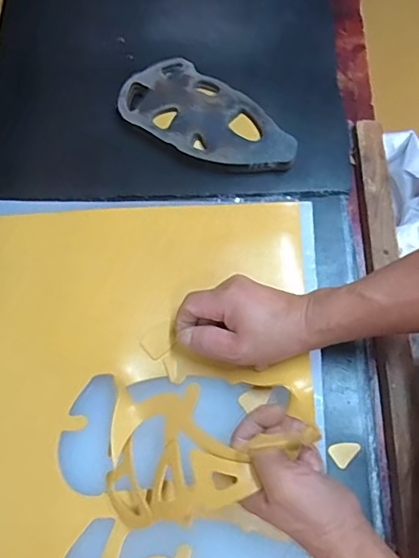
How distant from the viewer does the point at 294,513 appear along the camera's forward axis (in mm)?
367

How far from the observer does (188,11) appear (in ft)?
2.28

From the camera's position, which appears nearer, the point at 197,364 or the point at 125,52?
the point at 197,364

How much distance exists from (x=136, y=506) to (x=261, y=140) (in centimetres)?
41.6

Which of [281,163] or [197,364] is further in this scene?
[281,163]

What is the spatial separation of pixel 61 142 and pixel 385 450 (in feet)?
1.67

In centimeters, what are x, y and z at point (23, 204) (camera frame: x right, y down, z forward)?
(-20.9, -8.5, 57.7)

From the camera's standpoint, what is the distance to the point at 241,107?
60.6 cm

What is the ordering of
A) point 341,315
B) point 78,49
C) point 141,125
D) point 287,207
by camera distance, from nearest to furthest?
point 341,315, point 287,207, point 141,125, point 78,49

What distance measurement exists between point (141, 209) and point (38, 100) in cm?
20.5

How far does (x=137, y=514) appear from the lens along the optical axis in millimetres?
459

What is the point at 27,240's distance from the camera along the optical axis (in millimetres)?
568

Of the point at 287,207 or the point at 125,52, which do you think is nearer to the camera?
the point at 287,207

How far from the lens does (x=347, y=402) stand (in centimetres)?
51.2

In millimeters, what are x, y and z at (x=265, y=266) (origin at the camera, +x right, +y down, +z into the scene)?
(62, -14, 536)

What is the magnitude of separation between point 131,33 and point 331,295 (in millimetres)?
492

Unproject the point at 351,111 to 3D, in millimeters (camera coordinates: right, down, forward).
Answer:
(187, -220, 630)

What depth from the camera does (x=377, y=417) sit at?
508mm

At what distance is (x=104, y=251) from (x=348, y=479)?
1.153 ft

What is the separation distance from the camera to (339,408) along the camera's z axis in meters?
0.51

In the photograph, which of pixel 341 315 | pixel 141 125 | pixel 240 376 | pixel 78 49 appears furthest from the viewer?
pixel 78 49

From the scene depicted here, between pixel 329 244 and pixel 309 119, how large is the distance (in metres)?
0.18

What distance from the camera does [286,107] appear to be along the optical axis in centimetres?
62.8
